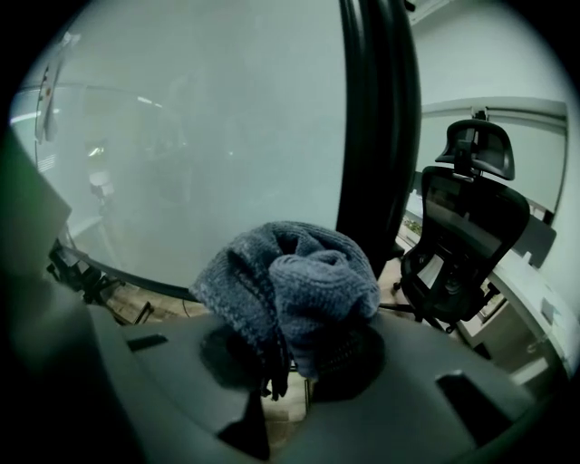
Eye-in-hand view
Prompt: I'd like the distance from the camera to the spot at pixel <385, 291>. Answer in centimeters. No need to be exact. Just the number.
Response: 106

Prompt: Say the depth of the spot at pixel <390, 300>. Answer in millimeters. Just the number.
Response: 960

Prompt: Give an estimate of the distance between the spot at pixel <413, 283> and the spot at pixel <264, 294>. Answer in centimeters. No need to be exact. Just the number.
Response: 92

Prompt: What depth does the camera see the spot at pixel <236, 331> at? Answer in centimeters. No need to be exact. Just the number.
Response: 6

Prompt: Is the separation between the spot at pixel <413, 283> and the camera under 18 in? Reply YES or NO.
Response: NO

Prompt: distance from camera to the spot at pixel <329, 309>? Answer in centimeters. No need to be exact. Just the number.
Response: 6

